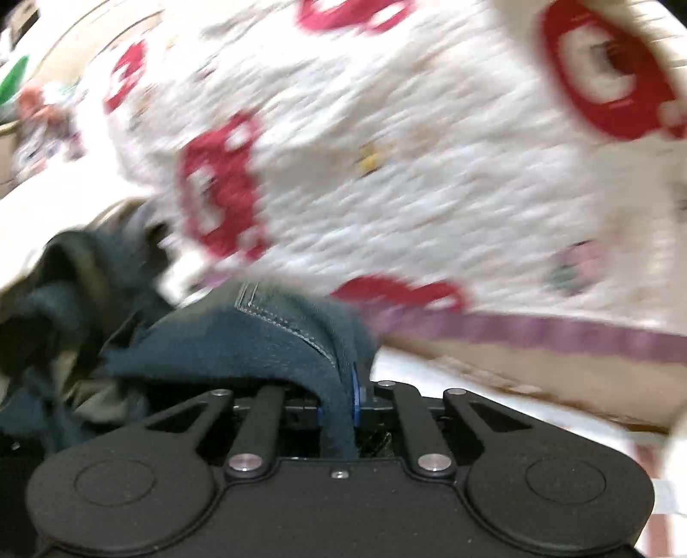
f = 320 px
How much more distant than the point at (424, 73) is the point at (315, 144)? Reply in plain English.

It's 8.9 cm farther away.

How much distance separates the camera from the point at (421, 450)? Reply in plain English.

Roughly 6.2 cm from the viewpoint.

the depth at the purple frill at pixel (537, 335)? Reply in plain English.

Depth: 36.7 cm.

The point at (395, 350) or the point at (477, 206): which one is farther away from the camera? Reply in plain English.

It's the point at (395, 350).

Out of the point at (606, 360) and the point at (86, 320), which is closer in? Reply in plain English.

Looks like the point at (86, 320).

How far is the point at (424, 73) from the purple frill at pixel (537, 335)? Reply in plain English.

I'd say 36.3 cm.

